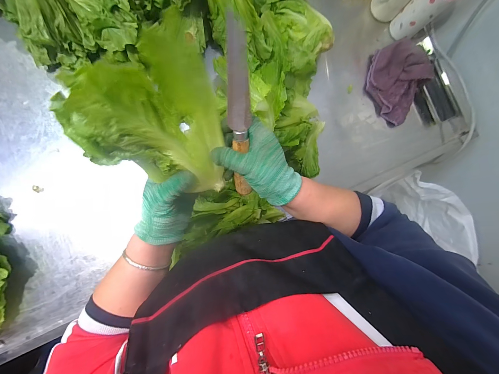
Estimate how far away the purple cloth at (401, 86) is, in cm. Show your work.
Edge pixels: (420, 46), (376, 113)
Actual size across the view ≈ 19.3 cm
Size in pixels = √((420 − 376)² + (113 − 46)²) = 80 px
Focal length ≈ 220 px
Depth = focal length × actual size ÷ size in pixels = 220 × 19.3 ÷ 80 = 53.1 cm
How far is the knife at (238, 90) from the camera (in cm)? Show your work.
Edge pixels: (237, 14), (241, 195)
Actual size across the view ≈ 21.0 cm
Size in pixels = √((241 − 237)² + (195 − 14)²) = 181 px
Depth = focal length × actual size ÷ size in pixels = 220 × 21.0 ÷ 181 = 25.5 cm
